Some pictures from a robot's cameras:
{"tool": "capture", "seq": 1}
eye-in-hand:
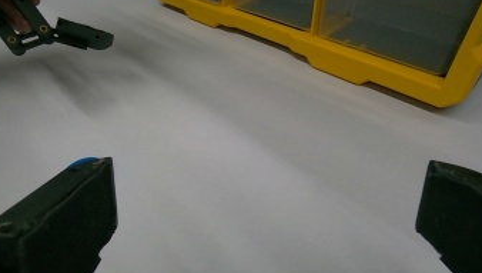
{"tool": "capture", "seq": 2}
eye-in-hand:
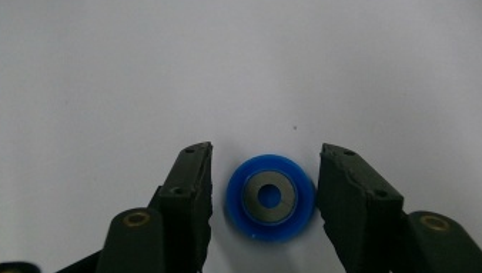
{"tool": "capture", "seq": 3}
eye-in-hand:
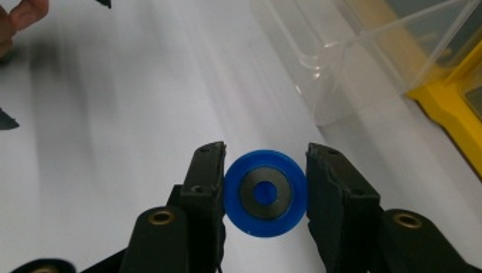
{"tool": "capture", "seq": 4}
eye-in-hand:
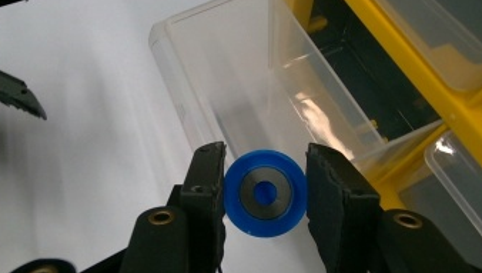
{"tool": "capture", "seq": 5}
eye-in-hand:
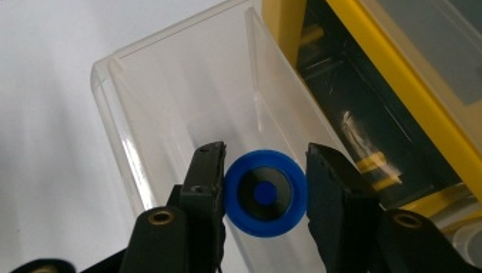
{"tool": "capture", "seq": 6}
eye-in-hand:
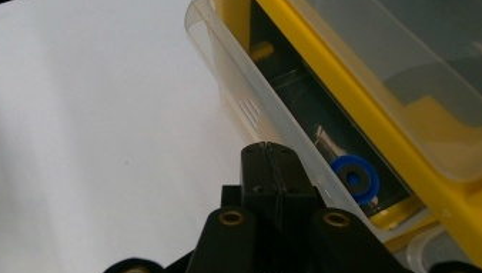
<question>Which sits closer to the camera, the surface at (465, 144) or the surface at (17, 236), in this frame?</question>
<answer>surface at (465, 144)</answer>
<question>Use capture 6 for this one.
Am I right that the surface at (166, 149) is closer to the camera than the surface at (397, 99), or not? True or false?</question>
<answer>false</answer>
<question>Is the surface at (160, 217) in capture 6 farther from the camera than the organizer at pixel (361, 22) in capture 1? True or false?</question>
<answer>false</answer>
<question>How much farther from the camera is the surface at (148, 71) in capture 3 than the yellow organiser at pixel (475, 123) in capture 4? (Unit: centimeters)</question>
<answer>14</answer>
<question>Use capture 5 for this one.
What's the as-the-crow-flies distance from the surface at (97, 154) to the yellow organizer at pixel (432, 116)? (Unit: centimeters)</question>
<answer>22</answer>
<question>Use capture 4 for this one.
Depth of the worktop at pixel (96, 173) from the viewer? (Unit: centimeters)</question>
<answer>25</answer>
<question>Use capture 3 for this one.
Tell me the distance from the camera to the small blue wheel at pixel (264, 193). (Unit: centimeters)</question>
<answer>8</answer>
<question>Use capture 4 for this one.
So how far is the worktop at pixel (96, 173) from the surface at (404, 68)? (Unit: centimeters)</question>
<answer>23</answer>
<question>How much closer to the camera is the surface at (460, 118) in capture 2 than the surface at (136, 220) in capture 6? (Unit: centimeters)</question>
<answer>8</answer>
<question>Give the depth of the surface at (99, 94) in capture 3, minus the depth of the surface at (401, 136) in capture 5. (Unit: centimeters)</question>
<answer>6</answer>
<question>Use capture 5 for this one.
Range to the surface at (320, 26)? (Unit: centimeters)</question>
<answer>19</answer>
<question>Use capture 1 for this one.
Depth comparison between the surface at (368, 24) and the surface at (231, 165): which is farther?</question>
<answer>surface at (368, 24)</answer>
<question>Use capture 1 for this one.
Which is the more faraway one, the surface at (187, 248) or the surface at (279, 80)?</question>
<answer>surface at (279, 80)</answer>
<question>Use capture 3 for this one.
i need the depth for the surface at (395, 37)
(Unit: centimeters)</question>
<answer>15</answer>
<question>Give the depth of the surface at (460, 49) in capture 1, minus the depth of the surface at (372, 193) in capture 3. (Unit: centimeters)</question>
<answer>14</answer>
